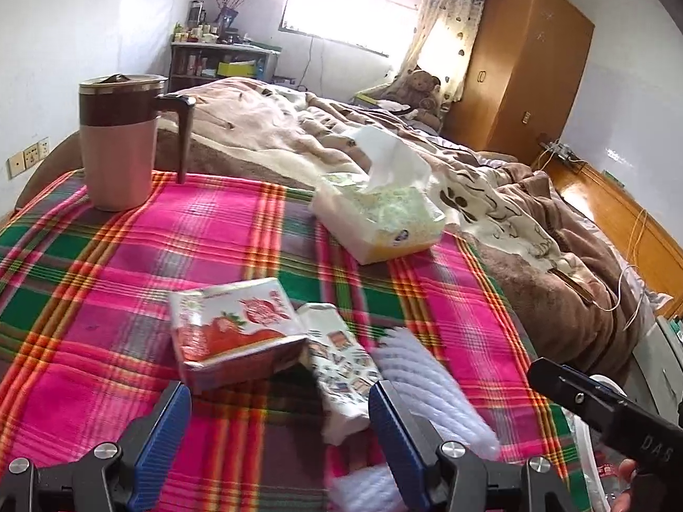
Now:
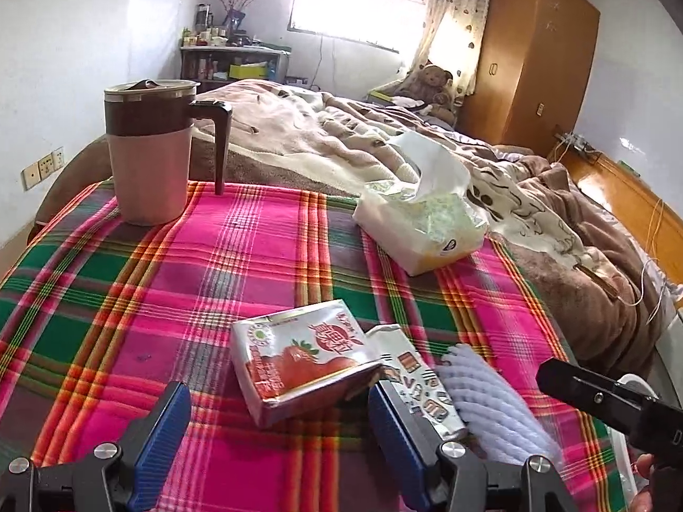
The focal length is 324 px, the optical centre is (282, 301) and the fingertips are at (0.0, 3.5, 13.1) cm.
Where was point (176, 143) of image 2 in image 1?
[141, 134]
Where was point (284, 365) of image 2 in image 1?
[210, 334]
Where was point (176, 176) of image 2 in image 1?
[140, 165]
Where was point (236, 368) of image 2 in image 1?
[172, 338]
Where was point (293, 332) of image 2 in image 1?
[223, 305]
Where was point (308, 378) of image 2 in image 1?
[231, 346]
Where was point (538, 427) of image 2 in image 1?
[468, 409]
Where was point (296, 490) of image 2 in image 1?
[220, 457]
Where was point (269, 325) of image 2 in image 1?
[202, 297]
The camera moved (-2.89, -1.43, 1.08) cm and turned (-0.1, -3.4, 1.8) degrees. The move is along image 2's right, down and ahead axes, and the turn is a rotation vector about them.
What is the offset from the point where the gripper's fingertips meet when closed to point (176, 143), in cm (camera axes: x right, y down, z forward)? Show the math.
In image 1: (141, 134)
Lens distortion: too large to triangulate
Depth by eye ~ 24.8 cm
Right of the camera ~ -9.3 cm
Down from the camera ~ -13.9 cm
Offset = (right, down, depth) - fingertips = (-9.3, -13.9, 24.8) - (0.0, 3.5, 13.1) = (-9.3, -17.4, 11.7) cm
Is that point where the fingertips would close? no
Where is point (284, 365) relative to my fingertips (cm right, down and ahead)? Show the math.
In image 1: (210, 334)
Lens distortion: small
Without the rotation = (210, 334) rotated by (0.1, 3.4, -1.8) degrees = (231, 335)
Parallax in x = 231 - 284 = -53 px
Pixels from centre = 231 - 282 = -51 px
Depth = (focal length * move right - pixels from centre * move ahead) / parallax = (324 * (-2.89) - (-51) * 1.08) / (-53) = (-936.36 - (-55.08)) / (-53) = -881.28 / (-53) = 16.6 cm
Right of the camera = (x - centre x) * depth / focal length = (284 - 282) * 16.6 / 324 = 0.1 cm
Down from the camera = (y - centre y) * depth / focal length = (365 - 301) * 16.6 / 324 = 3.3 cm
Offset = (right, down, depth) - fingertips = (0.1, 3.3, 16.6) - (0.0, 3.5, 13.1) = (0.1, -0.2, 3.5) cm
Is that point where the fingertips would close? no
